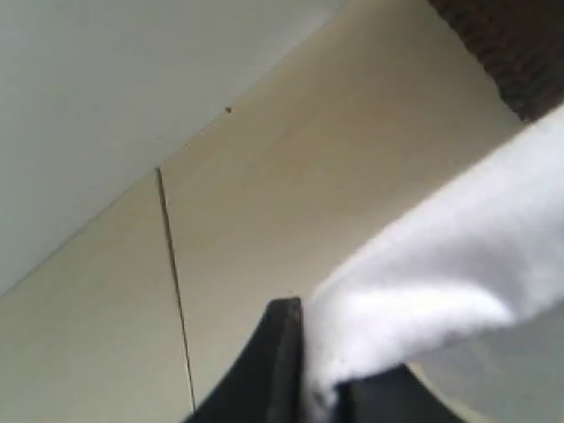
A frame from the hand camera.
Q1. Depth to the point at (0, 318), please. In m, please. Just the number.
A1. 0.83

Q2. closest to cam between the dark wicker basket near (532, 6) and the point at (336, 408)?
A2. point at (336, 408)

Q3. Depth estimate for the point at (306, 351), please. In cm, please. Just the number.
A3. 10

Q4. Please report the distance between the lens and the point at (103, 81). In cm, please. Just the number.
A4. 60

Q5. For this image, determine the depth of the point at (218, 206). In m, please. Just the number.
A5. 0.62

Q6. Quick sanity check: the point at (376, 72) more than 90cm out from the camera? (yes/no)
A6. No

